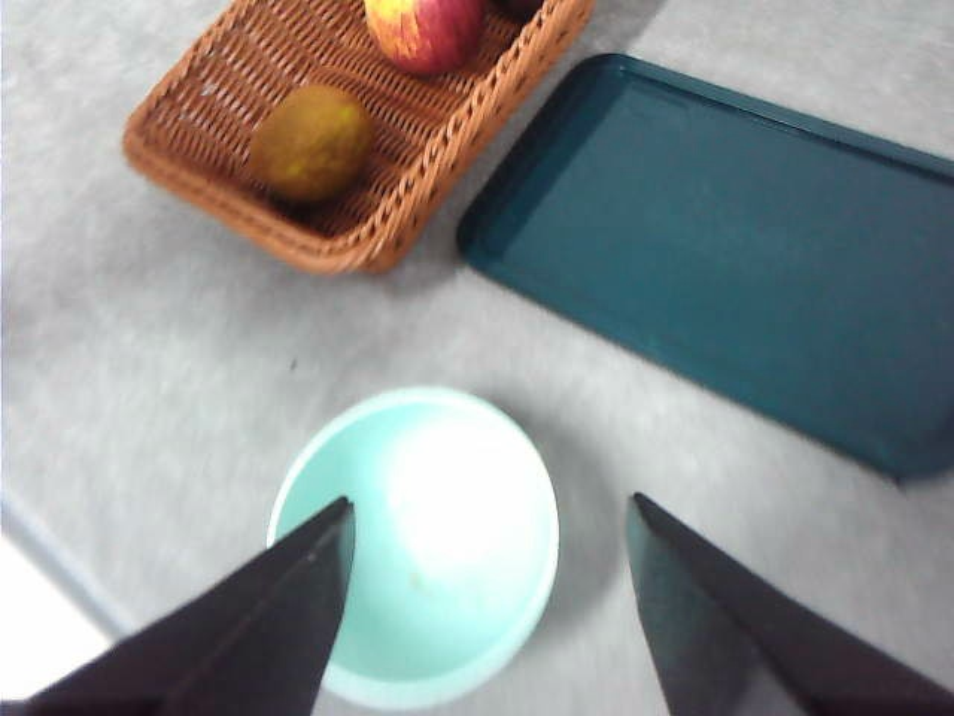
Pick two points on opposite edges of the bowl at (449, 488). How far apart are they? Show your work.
True size ~ 12.6 cm
Opposite edges: (366, 402), (476, 685)
Size in pixels = sqrt((476 - 366)**2 + (685 - 402)**2) = 304 px
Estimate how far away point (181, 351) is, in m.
0.39
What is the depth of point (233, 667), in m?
0.08
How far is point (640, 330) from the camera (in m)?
0.33
